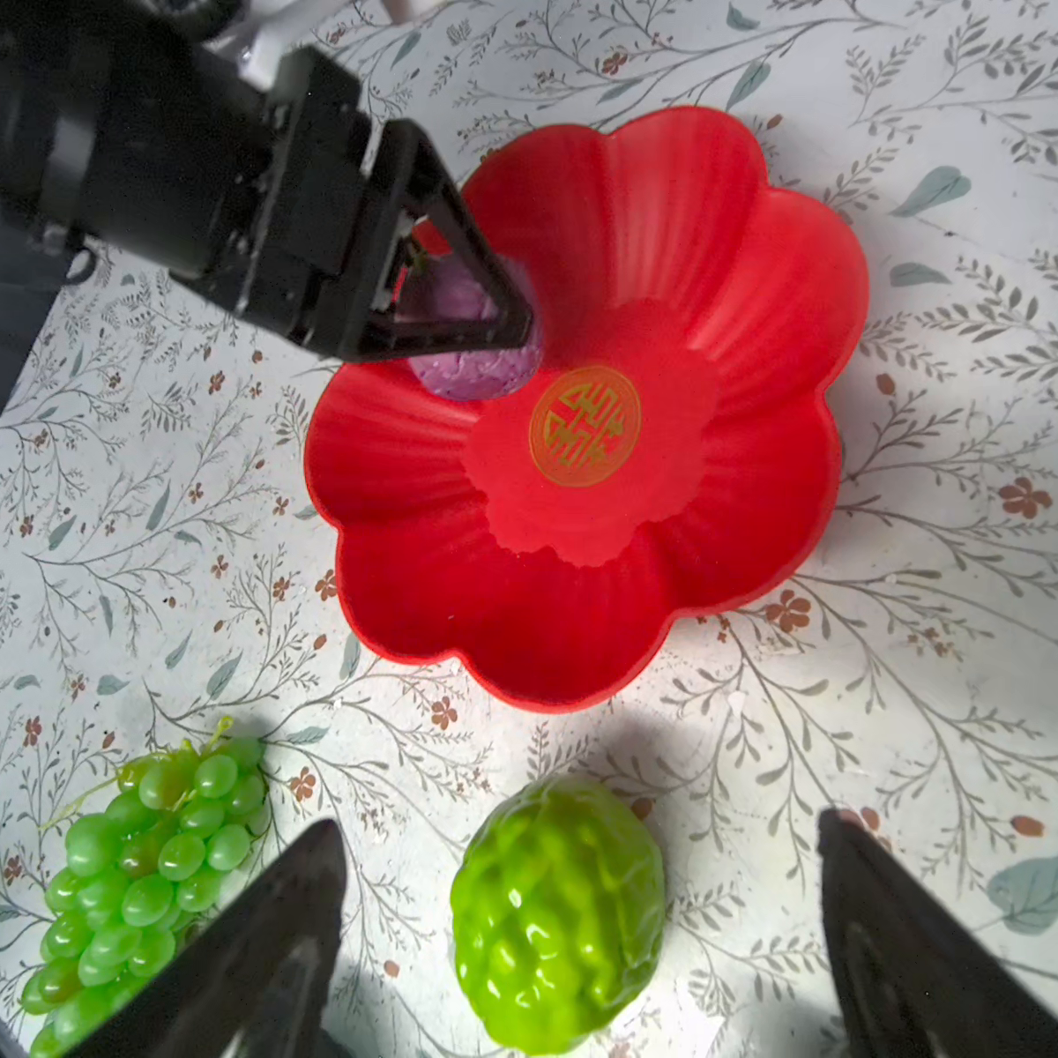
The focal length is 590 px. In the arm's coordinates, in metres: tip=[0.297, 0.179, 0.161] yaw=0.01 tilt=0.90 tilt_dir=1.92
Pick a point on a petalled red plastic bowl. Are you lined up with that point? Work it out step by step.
Petalled red plastic bowl: pixel (613, 501)
Spot straight below the gripper: (731, 797)
Error right in the image ≈ -0.043 m
Error up in the image ≈ 0.117 m
Image right, in the arm's axes = (cos(yaw), sin(yaw)) = (cos(0.01), sin(0.01)) = (1.000, 0.010)
Image up, in the arm's axes = (-sin(yaw), cos(yaw)) = (-0.010, 1.000)
Move = error right · image right + error up · image up = -0.043 · (1.000, 0.010) + 0.117 · (-0.010, 1.000) = (-0.044, 0.117) m
New position = tip + move = (0.297, 0.179) + (-0.044, 0.117) = (0.253, 0.296) m
Distance to move = √((-0.044)² + 0.117²) = 0.125 m
Lined up (within 0.02 m)? 0.125 ≥ 0.02, so no
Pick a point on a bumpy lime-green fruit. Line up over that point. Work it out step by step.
Bumpy lime-green fruit: pixel (560, 875)
Spot straight below the gripper: (731, 797)
Error right in the image ≈ -0.043 m
Error up in the image ≈ -0.018 m
Image right, in the arm's axes = (cos(yaw), sin(yaw)) = (cos(0.01), sin(0.01)) = (1.000, 0.010)
Image up, in the arm's axes = (-sin(yaw), cos(yaw)) = (-0.010, 1.000)
Move = error right · image right + error up · image up = -0.043 · (1.000, 0.010) + (-0.018) · (-0.010, 1.000) = (-0.043, -0.018) m
New position = tip + move = (0.297, 0.179) + (-0.043, -0.018) = (0.254, 0.161) m
Distance to move = √((-0.043)² + (-0.018)²) = 0.047 m
Lined up before the move (within 0.02 m)? 0.047 ≥ 0.02, so no
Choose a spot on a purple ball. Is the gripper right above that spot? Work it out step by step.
Purple ball: pixel (443, 292)
Spot straight below the gripper: (731, 797)
Error right in the image ≈ -0.079 m
Error up in the image ≈ 0.171 m
Image right, in the arm's axes = (cos(yaw), sin(yaw)) = (cos(0.01), sin(0.01)) = (1.000, 0.010)
Image up, in the arm's axes = (-sin(yaw), cos(yaw)) = (-0.010, 1.000)
Move = error right · image right + error up · image up = -0.079 · (1.000, 0.010) + 0.171 · (-0.010, 1.000) = (-0.081, 0.170) m
New position = tip + move = (0.297, 0.179) + (-0.081, 0.170) = (0.216, 0.349) m
Distance to move = √((-0.081)² + 0.170²) = 0.188 m
Lined up (within 0.02 m)? 0.188 ≥ 0.02, so no
